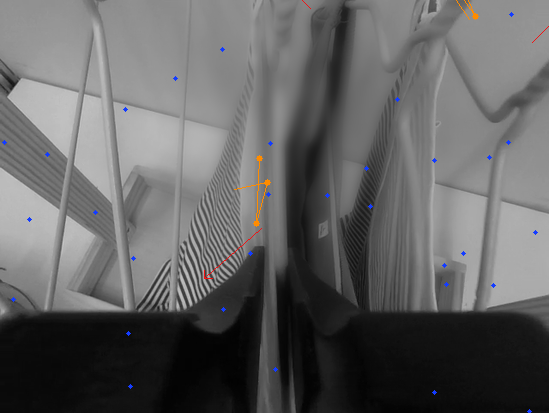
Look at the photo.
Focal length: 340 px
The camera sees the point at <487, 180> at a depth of 0.592 m.
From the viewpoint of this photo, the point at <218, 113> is 0.629 m away.
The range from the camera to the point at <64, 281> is 0.540 m.
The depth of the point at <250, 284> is 0.100 m.
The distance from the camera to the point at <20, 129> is 0.299 m.
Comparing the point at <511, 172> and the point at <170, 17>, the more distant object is the point at <511, 172>.
